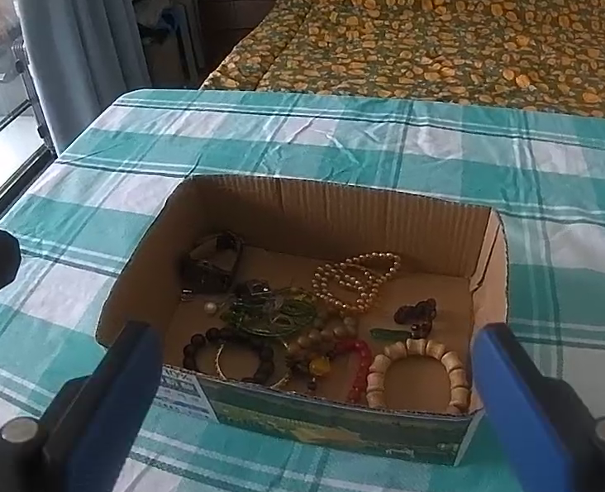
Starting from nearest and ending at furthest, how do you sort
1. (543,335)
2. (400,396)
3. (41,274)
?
(400,396), (543,335), (41,274)

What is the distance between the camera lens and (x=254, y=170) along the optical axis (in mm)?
641

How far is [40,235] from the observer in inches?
22.53

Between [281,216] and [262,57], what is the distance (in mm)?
1266

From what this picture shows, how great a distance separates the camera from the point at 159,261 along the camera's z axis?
456 mm

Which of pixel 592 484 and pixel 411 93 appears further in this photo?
pixel 411 93

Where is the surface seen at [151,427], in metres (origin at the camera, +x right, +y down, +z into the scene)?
(-0.124, 0.152, 0.392)

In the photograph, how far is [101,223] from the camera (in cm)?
58.2

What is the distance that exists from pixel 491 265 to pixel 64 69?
1.83 metres

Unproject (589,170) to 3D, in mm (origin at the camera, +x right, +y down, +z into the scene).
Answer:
(381, -91, 592)

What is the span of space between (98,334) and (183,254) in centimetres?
14.6

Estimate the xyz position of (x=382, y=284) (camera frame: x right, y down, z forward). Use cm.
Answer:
(7.6, 3.7, 48.4)

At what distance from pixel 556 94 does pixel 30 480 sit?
5.095ft

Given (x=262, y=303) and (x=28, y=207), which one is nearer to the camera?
(x=262, y=303)

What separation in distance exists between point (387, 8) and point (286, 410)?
183.7 cm

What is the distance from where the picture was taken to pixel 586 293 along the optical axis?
450 millimetres

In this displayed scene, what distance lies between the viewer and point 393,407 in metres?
0.39

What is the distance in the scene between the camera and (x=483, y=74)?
1.43 meters

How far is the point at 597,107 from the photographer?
1.25 m

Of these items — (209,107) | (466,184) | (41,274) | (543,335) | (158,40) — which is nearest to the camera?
(543,335)

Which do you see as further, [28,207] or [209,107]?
[209,107]

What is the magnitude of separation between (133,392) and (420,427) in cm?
24.2

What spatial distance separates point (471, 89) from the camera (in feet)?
4.47
